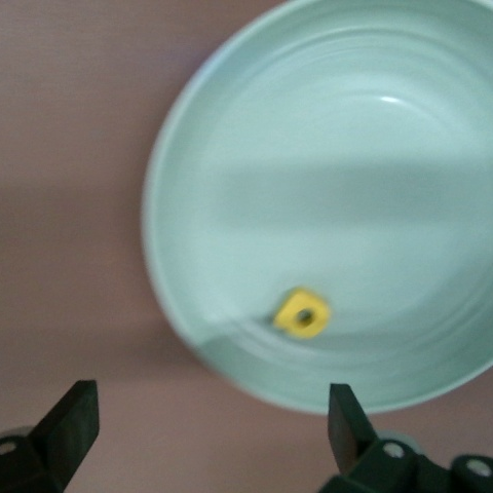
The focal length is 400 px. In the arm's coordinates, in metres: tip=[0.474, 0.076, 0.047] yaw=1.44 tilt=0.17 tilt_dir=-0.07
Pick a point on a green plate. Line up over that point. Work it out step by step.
Green plate: pixel (365, 153)
Going straight down, the gripper lands at: (220, 341)
Offset right in the picture ≈ 0.069 m
Offset up in the picture ≈ 0.093 m
Picture right, in the arm's axes = (cos(yaw), sin(yaw)) = (cos(1.44), sin(1.44)) = (0.130, 0.991)
Picture up, in the arm's axes = (-sin(yaw), cos(yaw)) = (-0.991, 0.130)
Move = offset right × picture right + offset up × picture up = 0.069 × (0.130, 0.991) + 0.093 × (-0.991, 0.130) = (-0.083, 0.080) m
Goal = tip + move = (0.474, 0.076) + (-0.083, 0.080) = (0.391, 0.156) m
Length of the move = √((-0.083)² + 0.080²) = 0.115 m
Lined up already (within 0.02 m)? 0.115 ≥ 0.02, so no
